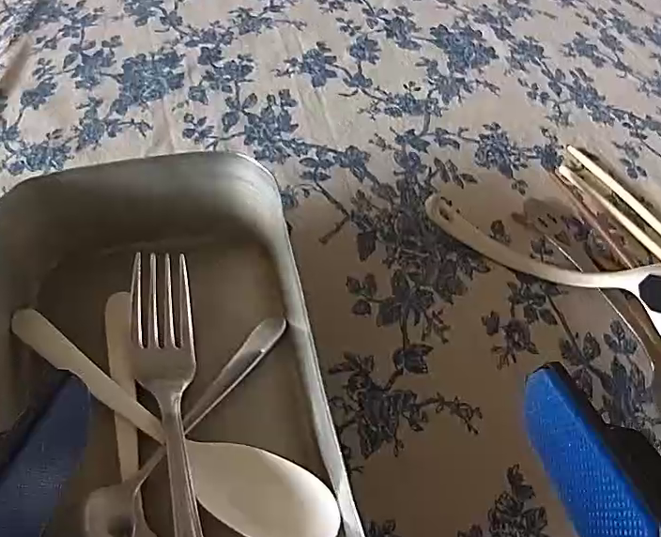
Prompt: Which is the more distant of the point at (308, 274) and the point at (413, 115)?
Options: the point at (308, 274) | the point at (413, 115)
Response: the point at (413, 115)

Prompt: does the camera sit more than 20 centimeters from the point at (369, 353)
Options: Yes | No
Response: Yes

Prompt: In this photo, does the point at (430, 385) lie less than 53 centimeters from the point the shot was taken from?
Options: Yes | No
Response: Yes

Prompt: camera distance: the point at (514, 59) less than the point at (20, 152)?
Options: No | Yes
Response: No

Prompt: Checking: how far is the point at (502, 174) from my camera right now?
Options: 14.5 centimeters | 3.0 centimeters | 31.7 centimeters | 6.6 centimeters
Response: 31.7 centimeters

